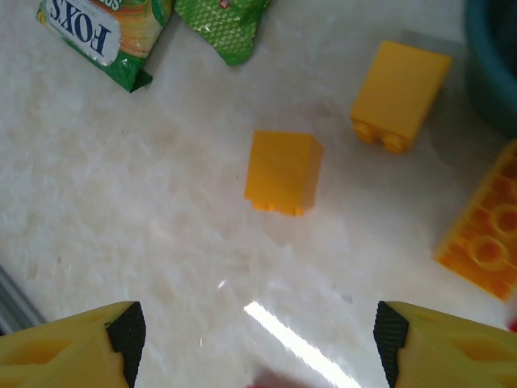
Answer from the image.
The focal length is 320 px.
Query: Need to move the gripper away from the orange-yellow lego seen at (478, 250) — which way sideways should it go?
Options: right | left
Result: left
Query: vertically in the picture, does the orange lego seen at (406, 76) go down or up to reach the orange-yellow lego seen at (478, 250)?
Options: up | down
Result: down
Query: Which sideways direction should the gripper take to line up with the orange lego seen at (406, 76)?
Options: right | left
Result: right
